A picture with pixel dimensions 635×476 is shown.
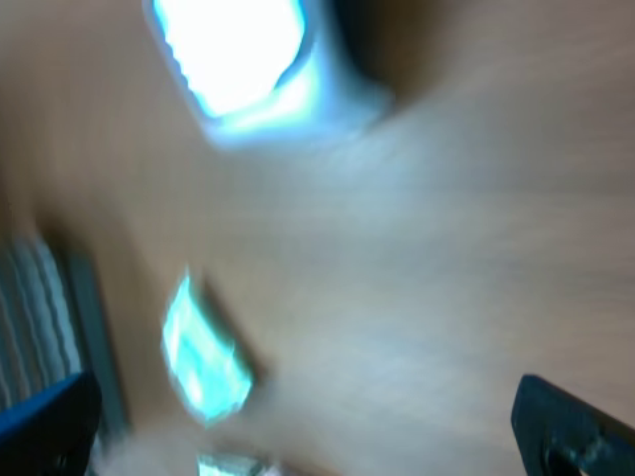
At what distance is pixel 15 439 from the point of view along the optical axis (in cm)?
6.7

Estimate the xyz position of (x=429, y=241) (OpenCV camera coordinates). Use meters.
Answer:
(0.066, 0.002, 0.257)

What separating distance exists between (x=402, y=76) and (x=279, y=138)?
101 mm

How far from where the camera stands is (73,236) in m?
0.598

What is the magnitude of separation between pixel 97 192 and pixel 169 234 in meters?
0.157

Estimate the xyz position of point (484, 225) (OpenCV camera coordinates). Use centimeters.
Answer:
(9.0, -0.7, 23.3)

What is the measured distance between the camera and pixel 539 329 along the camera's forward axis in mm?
228

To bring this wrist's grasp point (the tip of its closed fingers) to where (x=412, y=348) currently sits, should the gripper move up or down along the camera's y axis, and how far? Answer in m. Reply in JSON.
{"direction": "down", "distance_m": 0.038}

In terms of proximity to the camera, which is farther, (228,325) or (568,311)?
(228,325)

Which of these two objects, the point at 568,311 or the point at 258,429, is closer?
the point at 568,311

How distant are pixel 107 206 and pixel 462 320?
0.434 m

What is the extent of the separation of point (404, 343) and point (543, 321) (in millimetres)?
88

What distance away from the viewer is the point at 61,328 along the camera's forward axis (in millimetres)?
567

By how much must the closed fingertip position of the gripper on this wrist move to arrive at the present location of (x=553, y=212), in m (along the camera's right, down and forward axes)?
(0.118, -0.047, 0.116)

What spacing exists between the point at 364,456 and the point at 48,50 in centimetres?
57.8

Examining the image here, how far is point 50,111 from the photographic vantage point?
0.556 meters

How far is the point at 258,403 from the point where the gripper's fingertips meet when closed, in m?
0.339

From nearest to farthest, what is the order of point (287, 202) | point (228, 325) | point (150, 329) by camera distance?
point (287, 202)
point (228, 325)
point (150, 329)

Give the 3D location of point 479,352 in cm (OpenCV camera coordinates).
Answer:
(9.5, 6.7, 25.3)

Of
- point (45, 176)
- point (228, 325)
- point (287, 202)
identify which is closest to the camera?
point (287, 202)

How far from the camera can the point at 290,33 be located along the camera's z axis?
7.85 inches

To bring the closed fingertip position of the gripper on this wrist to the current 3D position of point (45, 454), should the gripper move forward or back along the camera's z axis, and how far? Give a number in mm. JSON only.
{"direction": "back", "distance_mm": 19}

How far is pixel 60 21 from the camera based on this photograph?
48.2cm

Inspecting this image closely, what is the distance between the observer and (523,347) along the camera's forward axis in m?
0.236

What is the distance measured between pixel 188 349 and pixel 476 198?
0.297 metres

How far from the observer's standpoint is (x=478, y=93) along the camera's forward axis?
0.220 m

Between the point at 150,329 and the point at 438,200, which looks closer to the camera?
the point at 438,200
